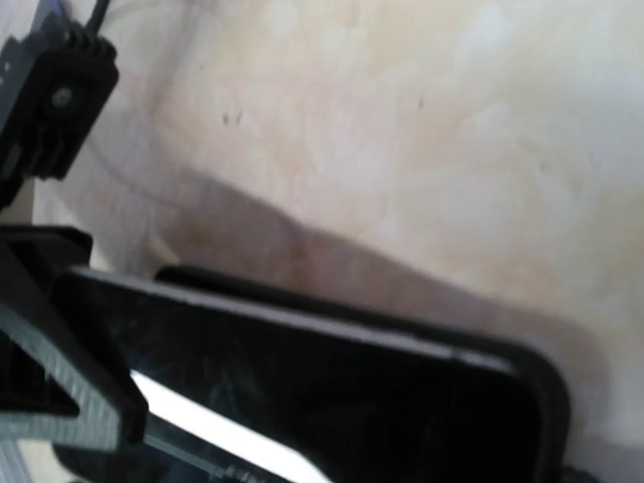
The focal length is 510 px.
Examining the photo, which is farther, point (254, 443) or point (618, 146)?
point (254, 443)

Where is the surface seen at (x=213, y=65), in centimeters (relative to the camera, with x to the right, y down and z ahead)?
(-3.9, -6.7, 18.8)

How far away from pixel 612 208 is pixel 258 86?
0.118m

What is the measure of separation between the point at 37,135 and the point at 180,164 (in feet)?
0.196

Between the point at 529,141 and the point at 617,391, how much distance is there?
55 millimetres

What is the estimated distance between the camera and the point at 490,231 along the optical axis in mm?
110

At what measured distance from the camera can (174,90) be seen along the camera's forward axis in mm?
208

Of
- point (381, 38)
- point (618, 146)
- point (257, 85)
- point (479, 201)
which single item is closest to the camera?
point (618, 146)

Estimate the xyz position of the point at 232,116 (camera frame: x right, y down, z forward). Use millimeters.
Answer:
(-30, -44, 178)

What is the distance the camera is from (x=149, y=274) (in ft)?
0.702

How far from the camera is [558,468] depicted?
0.309ft

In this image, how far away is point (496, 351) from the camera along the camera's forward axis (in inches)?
4.01

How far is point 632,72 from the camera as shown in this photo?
0.089 meters

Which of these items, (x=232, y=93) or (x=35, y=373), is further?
(x=232, y=93)

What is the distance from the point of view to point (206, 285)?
168 millimetres

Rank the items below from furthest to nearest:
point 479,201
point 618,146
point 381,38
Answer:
point 381,38
point 479,201
point 618,146

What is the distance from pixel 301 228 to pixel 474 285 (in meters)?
0.057

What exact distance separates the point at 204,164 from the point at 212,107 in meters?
0.022

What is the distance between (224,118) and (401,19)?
7.8 cm

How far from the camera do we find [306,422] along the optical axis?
0.374 feet

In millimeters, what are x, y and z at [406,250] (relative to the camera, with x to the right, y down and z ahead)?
(22, 2, 126)

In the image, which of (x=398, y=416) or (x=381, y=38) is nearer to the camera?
(x=398, y=416)

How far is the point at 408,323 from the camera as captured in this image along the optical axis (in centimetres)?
12.2
